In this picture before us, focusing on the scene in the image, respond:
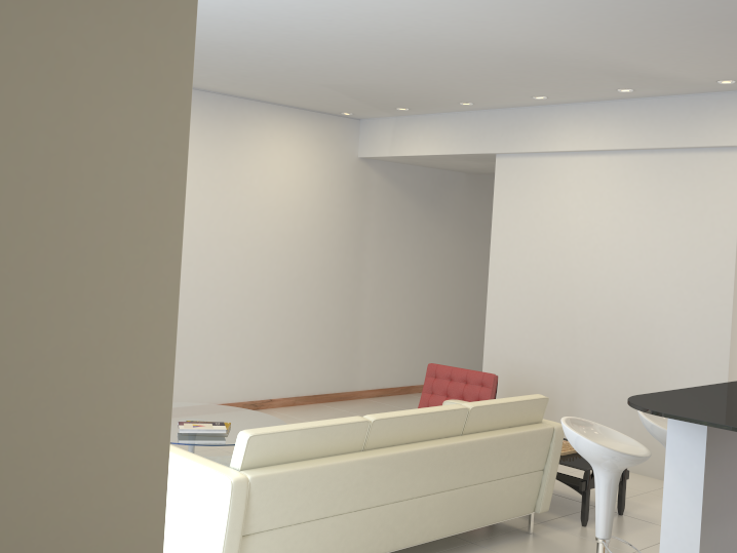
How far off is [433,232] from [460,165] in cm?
107

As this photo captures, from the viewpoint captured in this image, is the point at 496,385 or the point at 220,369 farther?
the point at 220,369

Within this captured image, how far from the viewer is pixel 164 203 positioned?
205 centimetres

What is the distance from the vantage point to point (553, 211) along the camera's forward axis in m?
8.39

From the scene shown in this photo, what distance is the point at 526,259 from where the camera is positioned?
8611 millimetres

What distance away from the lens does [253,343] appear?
9.44 m

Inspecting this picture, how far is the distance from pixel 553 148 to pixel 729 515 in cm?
465

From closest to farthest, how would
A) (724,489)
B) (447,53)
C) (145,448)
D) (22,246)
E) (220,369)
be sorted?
(22,246) → (145,448) → (724,489) → (447,53) → (220,369)

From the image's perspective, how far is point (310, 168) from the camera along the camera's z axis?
9786 millimetres

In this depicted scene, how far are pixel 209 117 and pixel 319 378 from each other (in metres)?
3.11

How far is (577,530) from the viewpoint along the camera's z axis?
608cm

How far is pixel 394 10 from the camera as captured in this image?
527cm

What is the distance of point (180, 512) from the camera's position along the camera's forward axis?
4.42 metres

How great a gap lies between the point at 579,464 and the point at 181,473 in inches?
115

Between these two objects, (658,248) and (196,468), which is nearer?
(196,468)

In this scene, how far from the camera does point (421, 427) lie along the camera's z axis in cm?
504

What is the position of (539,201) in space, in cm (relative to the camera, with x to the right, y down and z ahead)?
(161, -71, 851)

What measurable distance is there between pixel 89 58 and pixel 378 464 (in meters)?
3.24

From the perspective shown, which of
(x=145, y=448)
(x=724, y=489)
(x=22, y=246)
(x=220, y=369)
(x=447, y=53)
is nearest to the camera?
(x=22, y=246)

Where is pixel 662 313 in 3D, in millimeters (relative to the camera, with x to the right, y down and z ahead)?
(2463, 309, 7577)

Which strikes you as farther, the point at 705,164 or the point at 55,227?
the point at 705,164

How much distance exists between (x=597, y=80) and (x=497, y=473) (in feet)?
10.7

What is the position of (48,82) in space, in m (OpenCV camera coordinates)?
(-0.65, -0.39, 1.84)
